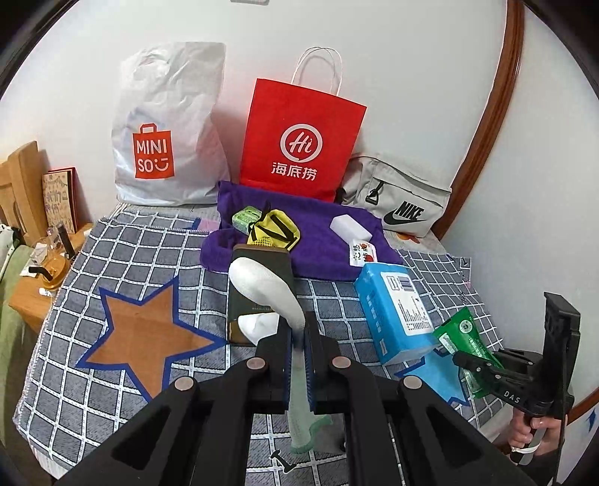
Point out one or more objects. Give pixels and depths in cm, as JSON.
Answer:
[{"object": "orange star", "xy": [146, 329], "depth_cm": 23.4}, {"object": "white sponge", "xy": [350, 228], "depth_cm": 46.8}, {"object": "yellow pouch", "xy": [275, 230], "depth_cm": 39.7}, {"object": "grey Nike bag", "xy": [400, 202], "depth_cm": 52.3}, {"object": "white sock", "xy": [261, 280], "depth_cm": 10.6}, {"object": "red paper bag", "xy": [299, 138], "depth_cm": 41.3}]

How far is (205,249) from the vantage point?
1.048 ft

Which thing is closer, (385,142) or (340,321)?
(340,321)

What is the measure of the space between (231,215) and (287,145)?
7.08 inches

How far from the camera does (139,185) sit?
0.351 metres

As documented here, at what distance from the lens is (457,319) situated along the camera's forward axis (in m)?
0.212

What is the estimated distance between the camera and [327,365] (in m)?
0.084

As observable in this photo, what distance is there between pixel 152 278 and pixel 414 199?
0.600m

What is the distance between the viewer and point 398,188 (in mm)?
509

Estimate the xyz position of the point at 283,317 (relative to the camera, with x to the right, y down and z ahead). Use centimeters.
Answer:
(-0.7, 3.1, 11.9)

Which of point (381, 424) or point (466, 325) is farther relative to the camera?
point (466, 325)

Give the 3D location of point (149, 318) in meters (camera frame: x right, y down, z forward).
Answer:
(-0.187, 0.075, 0.245)

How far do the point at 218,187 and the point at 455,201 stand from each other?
0.782 m

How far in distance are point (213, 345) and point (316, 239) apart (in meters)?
0.282

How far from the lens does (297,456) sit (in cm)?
17.8

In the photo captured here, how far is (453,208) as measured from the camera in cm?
69.1

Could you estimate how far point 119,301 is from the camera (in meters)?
0.242

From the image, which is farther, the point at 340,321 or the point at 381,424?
the point at 340,321
